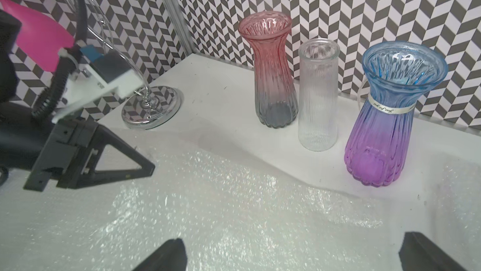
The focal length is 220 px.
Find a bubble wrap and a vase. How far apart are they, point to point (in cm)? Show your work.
Bubble wrap: pixel (286, 244), depth ≈ 35.2 cm
Vase: pixel (405, 68), depth ≈ 29.7 cm
Gap across the image ≈ 29.2 cm
Depth gap = 35.2 − 29.7 = 5.5 cm
Total distance = √(gap across the image² + depth gap²) = √(29.2² + 5.5²) = 29.7 cm
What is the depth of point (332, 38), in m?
0.53
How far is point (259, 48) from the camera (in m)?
0.39
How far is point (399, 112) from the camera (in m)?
0.29
